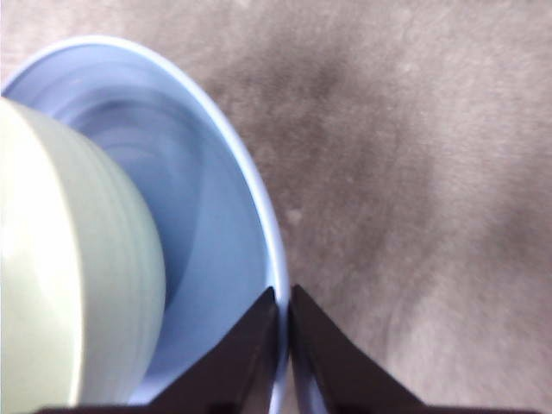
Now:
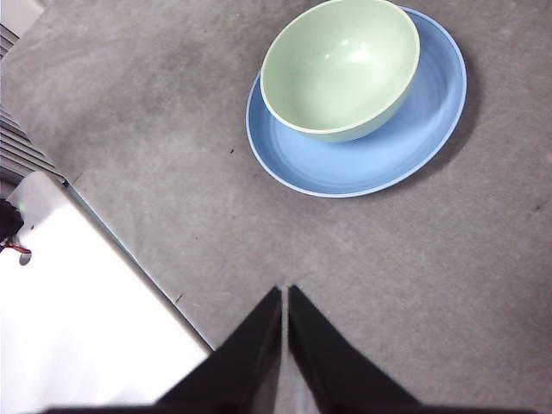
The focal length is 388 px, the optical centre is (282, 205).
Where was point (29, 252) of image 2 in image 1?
out of view
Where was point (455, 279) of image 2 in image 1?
out of view
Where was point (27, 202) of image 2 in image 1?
out of view
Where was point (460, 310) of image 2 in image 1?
out of view
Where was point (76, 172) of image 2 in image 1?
out of view
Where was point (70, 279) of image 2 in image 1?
out of view
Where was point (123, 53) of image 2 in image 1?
out of view
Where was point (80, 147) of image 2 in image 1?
out of view
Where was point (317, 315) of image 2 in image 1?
on the gripper
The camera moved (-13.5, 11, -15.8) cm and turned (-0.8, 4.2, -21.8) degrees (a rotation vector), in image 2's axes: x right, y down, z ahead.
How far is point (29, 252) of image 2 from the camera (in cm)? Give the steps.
Same point in image 1: out of view, so can't triangulate
Depth by eye ≈ 46.2 cm
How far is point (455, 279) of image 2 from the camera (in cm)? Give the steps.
Same point in image 1: out of view, so can't triangulate
Depth by eye ≈ 29.4 cm
